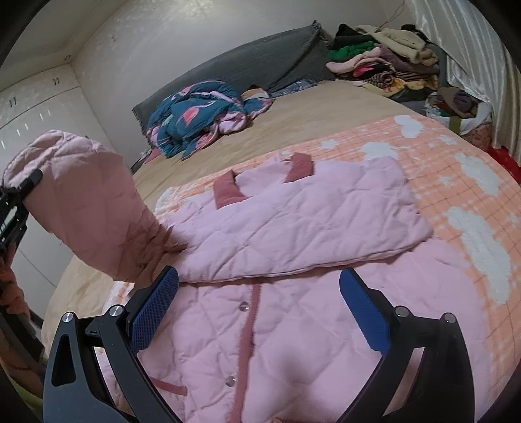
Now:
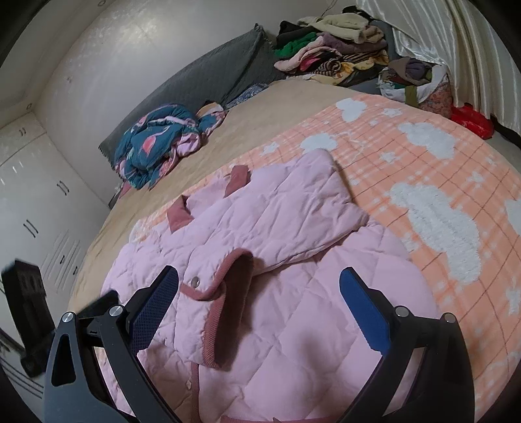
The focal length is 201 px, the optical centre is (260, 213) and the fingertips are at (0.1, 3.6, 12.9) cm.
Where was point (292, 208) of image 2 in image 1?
[374, 207]
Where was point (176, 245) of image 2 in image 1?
[228, 220]
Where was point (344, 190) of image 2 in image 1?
[415, 202]
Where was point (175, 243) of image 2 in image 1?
[225, 217]
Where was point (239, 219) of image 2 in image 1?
[315, 206]
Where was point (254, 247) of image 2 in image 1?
[331, 238]
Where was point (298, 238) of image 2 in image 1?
[382, 237]
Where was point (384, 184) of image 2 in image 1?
[442, 205]
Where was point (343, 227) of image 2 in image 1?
[417, 235]
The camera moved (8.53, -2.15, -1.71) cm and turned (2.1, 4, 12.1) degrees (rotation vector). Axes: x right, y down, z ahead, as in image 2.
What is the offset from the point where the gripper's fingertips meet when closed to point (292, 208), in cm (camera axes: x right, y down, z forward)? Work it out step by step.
Same point in image 1: (374, 207)
Lens distortion: too large to triangulate
Depth ≈ 26.1 cm
Right of the camera ≈ 4.3 cm
Down from the camera ≈ -0.7 cm
From the fingertips = (right, down, depth) - fingertips = (4.3, -0.7, 26.1) - (0.1, 3.6, 12.9) = (4.2, -4.3, 13.2) cm
Would the fingertips close on that exact spot? no
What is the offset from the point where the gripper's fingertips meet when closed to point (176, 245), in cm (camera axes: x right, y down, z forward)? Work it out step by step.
Same point in image 1: (228, 220)
Lens distortion: too large to triangulate
Depth ≈ 31.8 cm
Right of the camera ≈ -14.2 cm
Down from the camera ≈ 5.5 cm
From the fingertips = (right, down, depth) - fingertips = (-14.2, 5.5, 31.8) - (0.1, 3.6, 12.9) = (-14.3, 1.9, 18.9) cm
Would the fingertips close on that exact spot? no
